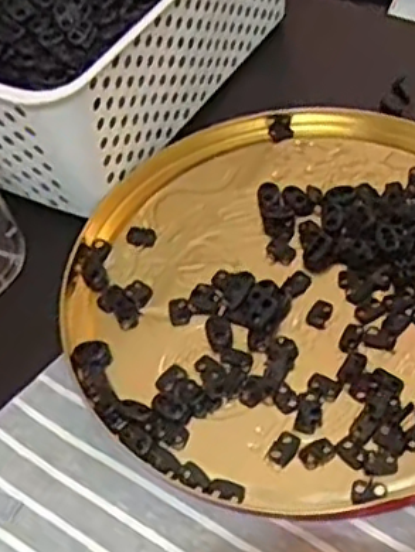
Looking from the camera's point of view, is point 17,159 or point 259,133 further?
point 259,133

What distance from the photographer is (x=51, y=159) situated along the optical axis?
50.9 cm

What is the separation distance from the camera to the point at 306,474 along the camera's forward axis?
0.407 m

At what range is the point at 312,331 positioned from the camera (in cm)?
46.4

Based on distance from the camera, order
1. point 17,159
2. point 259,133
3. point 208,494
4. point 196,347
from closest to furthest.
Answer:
point 208,494, point 196,347, point 17,159, point 259,133

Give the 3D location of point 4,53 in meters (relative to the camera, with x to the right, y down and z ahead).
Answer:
(-0.142, -0.157, 0.604)

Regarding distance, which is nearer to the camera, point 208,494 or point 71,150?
point 208,494

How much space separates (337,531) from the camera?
387 millimetres

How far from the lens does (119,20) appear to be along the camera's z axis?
2.043ft

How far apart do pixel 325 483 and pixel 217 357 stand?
0.099 m

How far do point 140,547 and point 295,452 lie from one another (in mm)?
91

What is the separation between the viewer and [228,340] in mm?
466

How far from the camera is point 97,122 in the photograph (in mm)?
500

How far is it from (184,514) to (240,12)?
1.230 ft

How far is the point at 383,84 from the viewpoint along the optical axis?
74.1 cm

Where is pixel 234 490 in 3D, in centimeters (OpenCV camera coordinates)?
(1.4, 11.0, 40.8)

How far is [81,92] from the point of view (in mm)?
472

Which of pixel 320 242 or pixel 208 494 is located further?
pixel 320 242

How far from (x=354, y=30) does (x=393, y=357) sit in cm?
36.7

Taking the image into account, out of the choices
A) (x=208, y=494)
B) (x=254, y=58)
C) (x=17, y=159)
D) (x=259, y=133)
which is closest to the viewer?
(x=208, y=494)

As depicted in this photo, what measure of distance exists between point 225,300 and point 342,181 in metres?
0.127

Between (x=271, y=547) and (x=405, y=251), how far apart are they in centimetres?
19.8

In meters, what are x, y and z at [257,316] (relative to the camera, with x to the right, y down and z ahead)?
(0.029, 0.024, 0.469)
